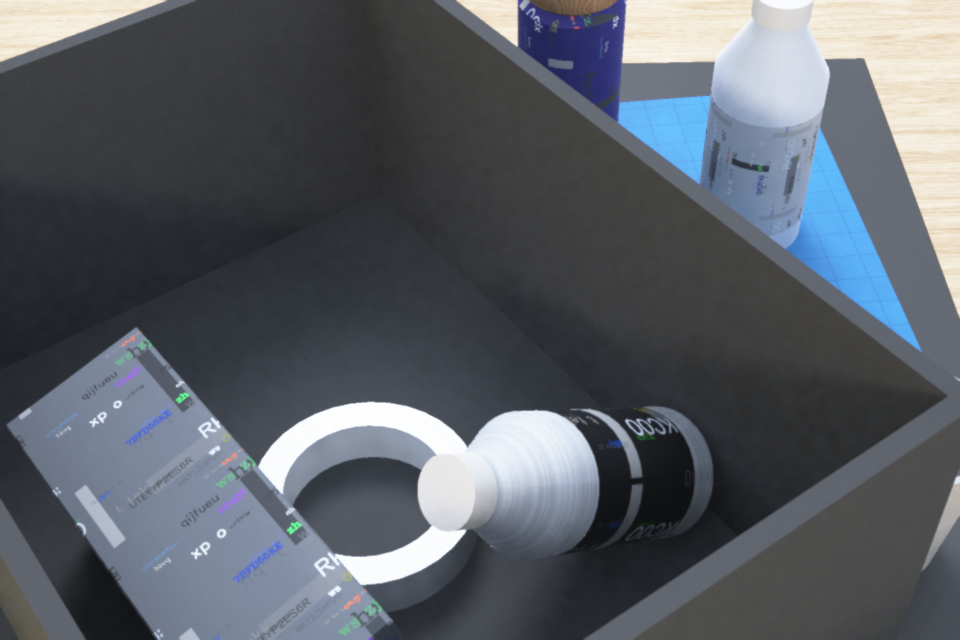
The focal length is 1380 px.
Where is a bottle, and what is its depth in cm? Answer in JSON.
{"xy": [766, 118], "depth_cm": 71.2}
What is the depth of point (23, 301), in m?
0.706
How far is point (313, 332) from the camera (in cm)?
73.9
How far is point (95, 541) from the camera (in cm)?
53.6
